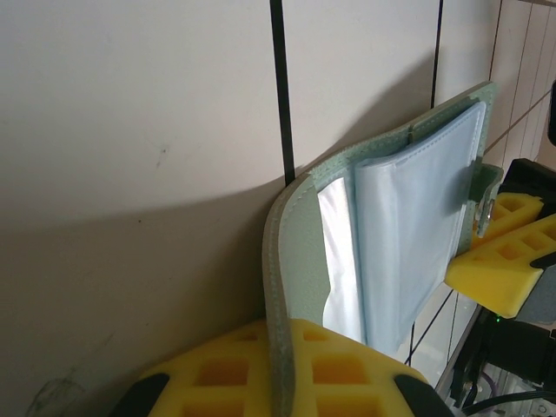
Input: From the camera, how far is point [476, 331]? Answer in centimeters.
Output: 39.1
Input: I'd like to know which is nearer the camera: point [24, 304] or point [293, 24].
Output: point [24, 304]
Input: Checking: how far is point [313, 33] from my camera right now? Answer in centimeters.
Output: 8.4
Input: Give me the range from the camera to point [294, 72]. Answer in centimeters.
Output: 8.2
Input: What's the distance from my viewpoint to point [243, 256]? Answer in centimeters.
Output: 8.2
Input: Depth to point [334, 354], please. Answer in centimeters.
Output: 7.1
